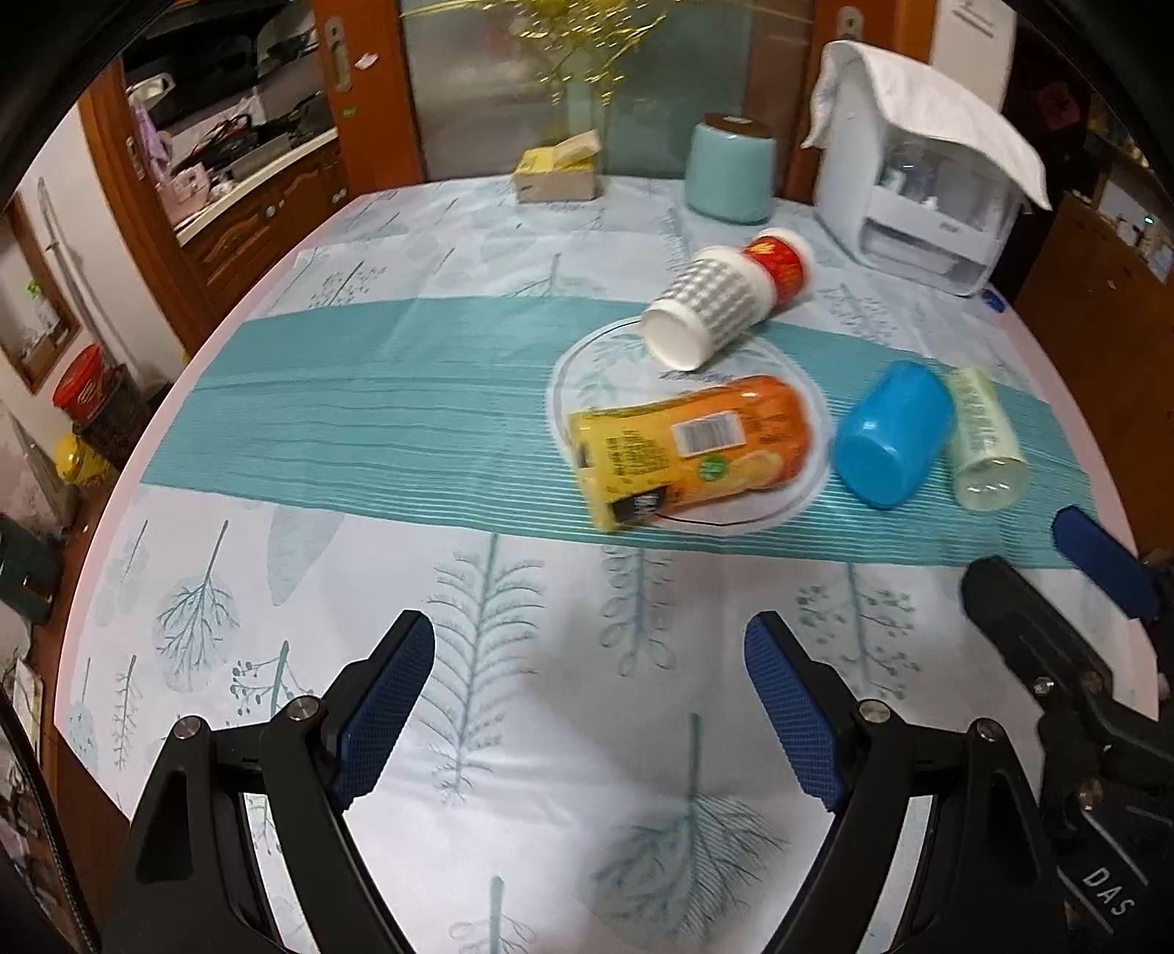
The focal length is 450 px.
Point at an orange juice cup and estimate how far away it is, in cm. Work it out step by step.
Position in the image: (683, 448)
Opposite edges: (681, 396), (703, 501)
Span in pixels = √((703 − 681)² + (501 − 396)²) = 107 px
True span ≈ 5.5 cm
Distance = focal length × true span / span in pixels = 450 × 5.5 / 107 = 23.1 cm
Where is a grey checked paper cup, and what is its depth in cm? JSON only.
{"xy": [705, 312], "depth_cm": 27.7}
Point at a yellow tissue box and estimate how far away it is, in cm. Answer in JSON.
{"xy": [558, 173], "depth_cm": 46.4}
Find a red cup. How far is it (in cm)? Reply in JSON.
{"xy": [780, 261], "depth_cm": 32.0}
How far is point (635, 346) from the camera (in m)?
0.334
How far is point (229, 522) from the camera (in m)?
0.253
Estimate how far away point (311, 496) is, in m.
0.265
